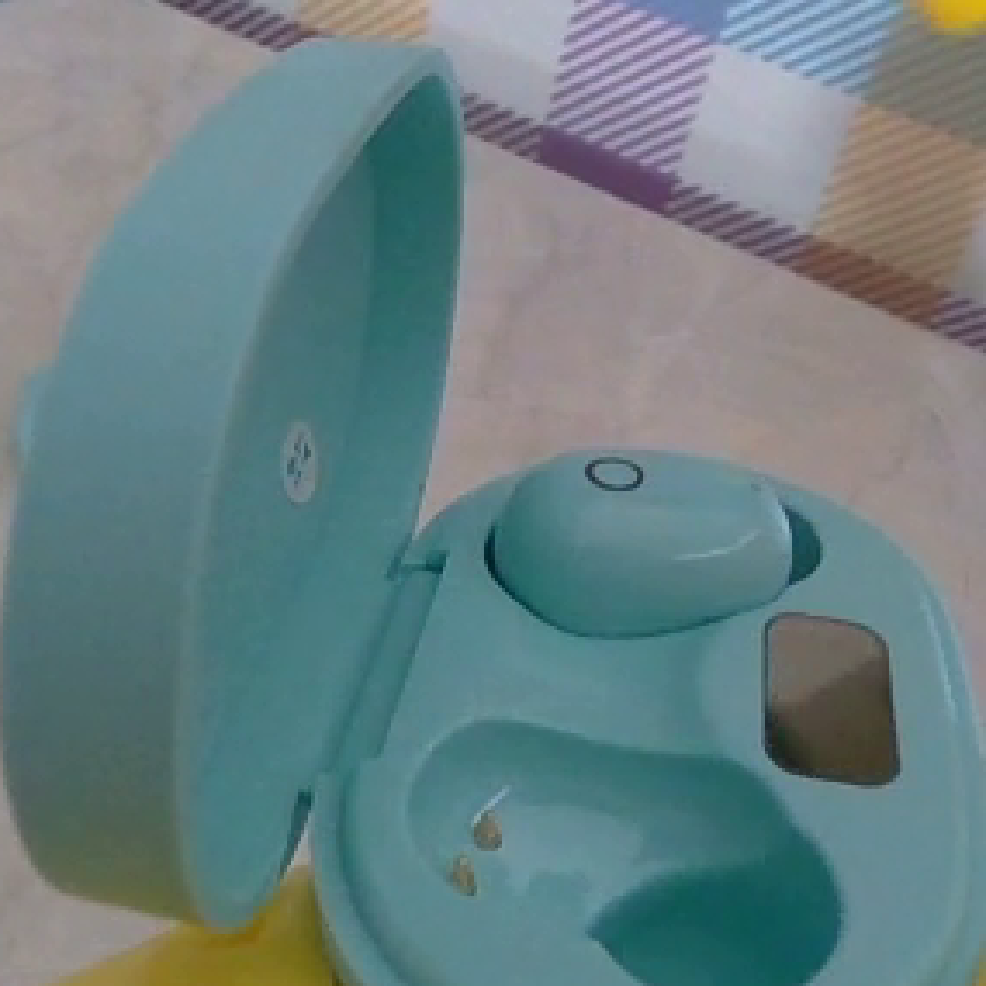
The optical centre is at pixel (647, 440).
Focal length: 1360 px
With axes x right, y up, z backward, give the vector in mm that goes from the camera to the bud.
[0, -7, -90]
